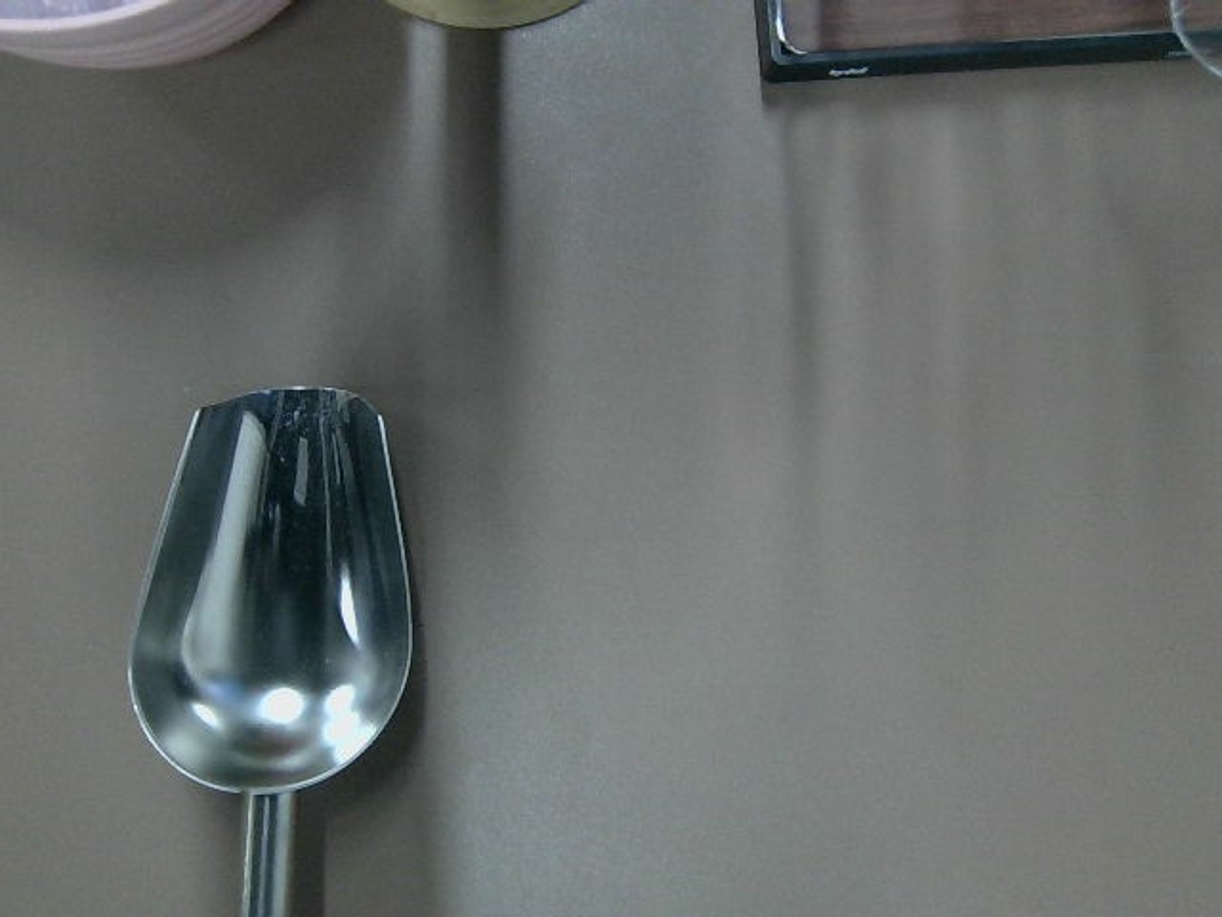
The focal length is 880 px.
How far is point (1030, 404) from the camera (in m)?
0.37
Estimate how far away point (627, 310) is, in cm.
35.9
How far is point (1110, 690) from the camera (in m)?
0.37
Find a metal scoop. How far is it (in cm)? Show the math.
Pixel: (272, 595)
Opposite edges: (138, 621), (407, 677)
Span in pixels = sqrt((407 - 138)^2 + (677 - 621)^2) = 275 px
Physical span ≈ 9.5 cm
Distance from the camera = focal length * physical span / span in pixels = 880 * 9.5 / 275 = 30.4 cm
